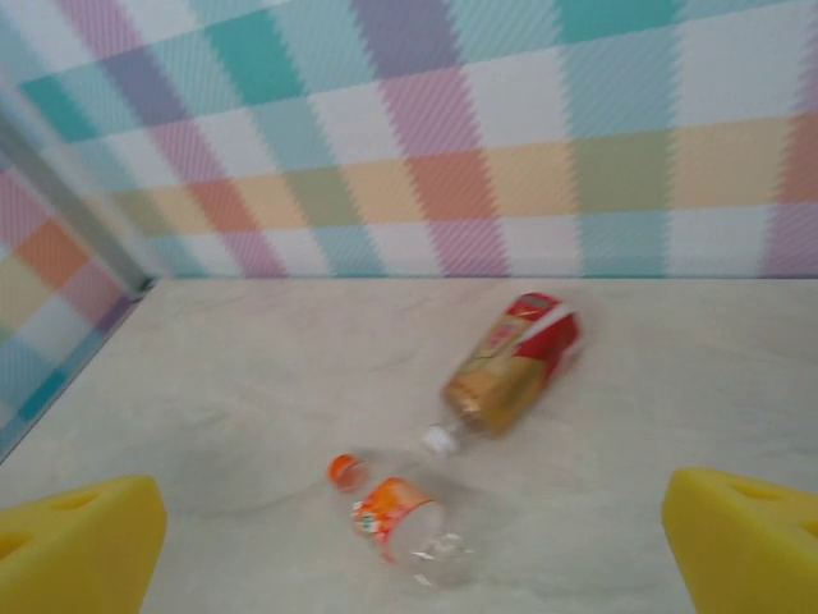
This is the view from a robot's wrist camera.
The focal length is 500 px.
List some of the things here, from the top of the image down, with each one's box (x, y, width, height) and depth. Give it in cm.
- clear plastic bottle: [422, 293, 160, 164], 45.7 cm
- clear plastic bottle: [327, 454, 146, 133], 38.5 cm

